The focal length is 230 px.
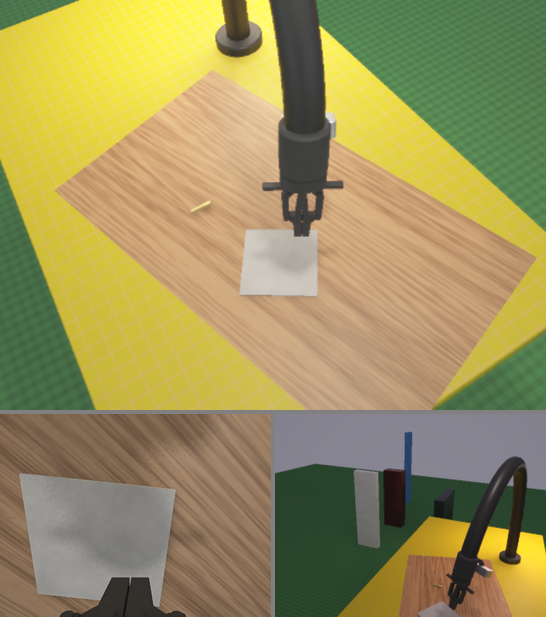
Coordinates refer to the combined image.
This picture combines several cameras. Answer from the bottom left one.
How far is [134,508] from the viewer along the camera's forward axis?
0.525ft

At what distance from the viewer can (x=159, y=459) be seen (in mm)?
146

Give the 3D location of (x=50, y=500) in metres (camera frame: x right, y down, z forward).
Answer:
(-0.058, -0.010, 0.165)

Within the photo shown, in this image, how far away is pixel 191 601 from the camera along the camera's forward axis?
191 millimetres

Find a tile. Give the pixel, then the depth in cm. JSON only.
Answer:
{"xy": [95, 533], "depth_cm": 17.2}

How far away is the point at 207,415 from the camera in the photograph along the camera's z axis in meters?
0.13

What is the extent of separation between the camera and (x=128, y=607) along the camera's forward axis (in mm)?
96

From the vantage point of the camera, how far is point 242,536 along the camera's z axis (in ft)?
0.53

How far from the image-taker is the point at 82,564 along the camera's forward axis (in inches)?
7.28

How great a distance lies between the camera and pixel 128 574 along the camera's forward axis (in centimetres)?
18.4

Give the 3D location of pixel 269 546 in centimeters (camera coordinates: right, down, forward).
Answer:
(9.8, 2.3, 16.1)
